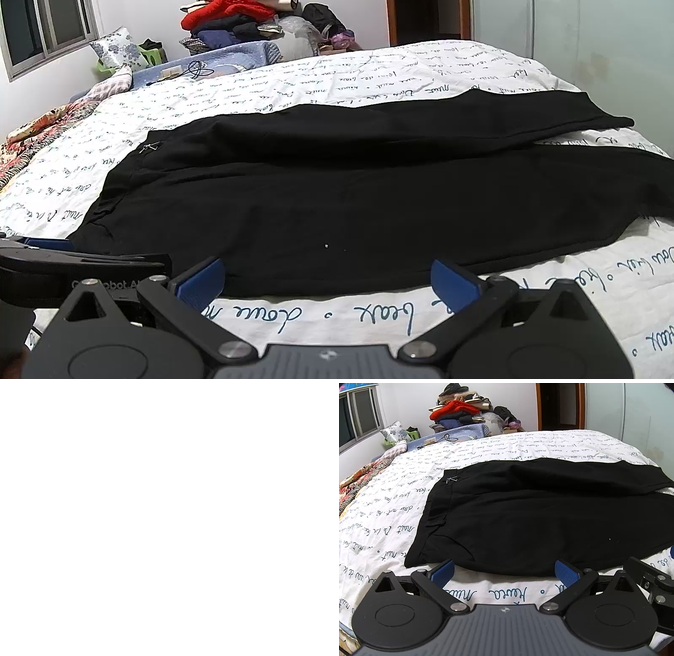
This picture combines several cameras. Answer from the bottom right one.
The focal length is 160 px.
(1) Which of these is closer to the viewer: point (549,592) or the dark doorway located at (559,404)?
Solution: Point (549,592)
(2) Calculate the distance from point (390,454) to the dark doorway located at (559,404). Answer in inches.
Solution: 155.1 inches
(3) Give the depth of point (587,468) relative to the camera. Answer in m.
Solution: 0.331 metres
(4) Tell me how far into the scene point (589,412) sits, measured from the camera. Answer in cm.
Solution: 122.6 centimetres
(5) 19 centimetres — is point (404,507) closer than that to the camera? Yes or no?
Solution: No
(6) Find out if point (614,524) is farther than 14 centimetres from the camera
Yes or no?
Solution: Yes
